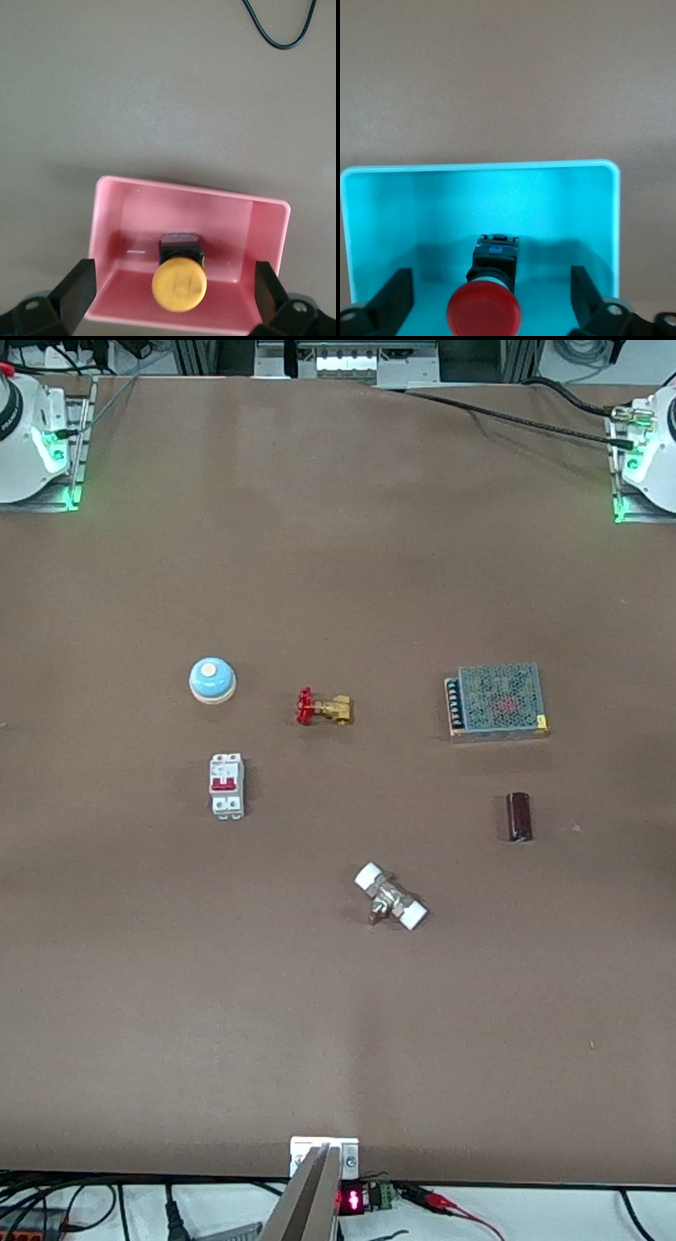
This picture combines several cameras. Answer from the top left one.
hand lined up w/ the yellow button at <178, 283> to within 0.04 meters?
yes
